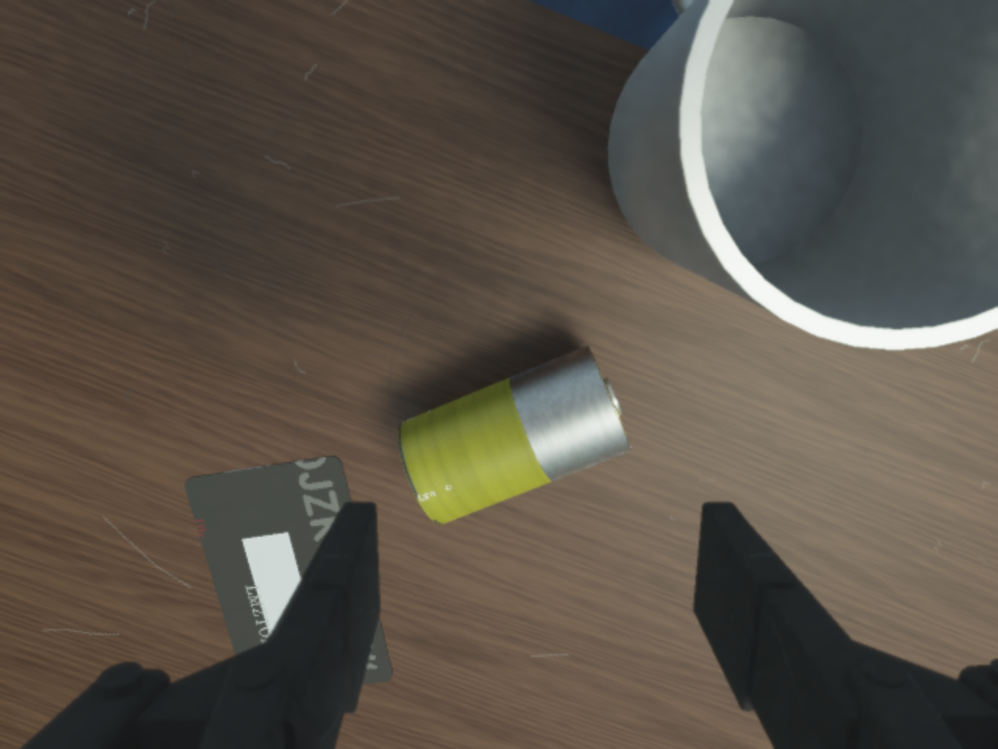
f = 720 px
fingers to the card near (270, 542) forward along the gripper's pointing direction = 0.10 m
